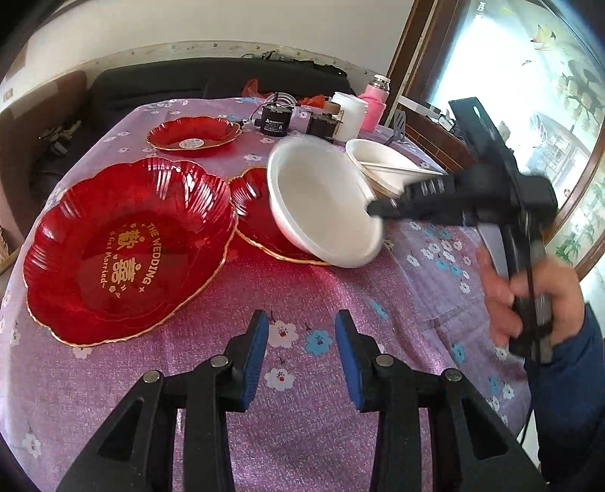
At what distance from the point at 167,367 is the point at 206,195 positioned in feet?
0.49

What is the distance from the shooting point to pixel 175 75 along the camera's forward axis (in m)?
0.91

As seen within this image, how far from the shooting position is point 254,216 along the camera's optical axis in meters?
0.23

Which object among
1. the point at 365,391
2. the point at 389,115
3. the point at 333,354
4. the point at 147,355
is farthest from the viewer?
the point at 389,115

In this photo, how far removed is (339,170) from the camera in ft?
0.81

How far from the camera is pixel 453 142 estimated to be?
0.93 metres

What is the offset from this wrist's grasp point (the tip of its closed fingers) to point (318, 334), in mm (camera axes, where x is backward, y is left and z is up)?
(-44, -13, -27)

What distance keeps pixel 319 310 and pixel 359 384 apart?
12.1 centimetres

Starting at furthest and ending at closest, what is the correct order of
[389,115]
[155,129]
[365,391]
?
[389,115]
[155,129]
[365,391]

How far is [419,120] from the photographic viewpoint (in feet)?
3.64

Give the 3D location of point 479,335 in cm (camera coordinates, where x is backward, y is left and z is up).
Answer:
(-21.2, -21.9, -9.9)

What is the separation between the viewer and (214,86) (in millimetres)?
1025

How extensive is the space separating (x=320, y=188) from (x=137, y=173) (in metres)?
0.20

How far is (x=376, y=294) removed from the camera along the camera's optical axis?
8.47 inches

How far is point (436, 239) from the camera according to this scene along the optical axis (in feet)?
1.04

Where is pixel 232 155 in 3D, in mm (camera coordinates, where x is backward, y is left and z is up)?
(-319, 106, 151)

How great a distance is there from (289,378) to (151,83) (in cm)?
158.3

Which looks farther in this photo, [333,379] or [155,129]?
[155,129]

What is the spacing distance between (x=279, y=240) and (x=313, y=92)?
146.3cm

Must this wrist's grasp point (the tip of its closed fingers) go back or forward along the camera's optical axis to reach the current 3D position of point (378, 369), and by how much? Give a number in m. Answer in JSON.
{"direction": "back", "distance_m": 0.059}

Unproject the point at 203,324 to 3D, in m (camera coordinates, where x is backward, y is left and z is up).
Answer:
(-0.156, 0.073, -0.052)

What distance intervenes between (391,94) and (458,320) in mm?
1795

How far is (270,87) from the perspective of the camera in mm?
1140

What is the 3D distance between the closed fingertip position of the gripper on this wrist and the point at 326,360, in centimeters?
5.7

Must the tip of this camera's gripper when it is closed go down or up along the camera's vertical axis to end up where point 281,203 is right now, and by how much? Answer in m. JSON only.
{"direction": "up", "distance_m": 0.076}

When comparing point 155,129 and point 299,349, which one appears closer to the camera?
point 299,349

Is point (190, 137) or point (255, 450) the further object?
point (190, 137)
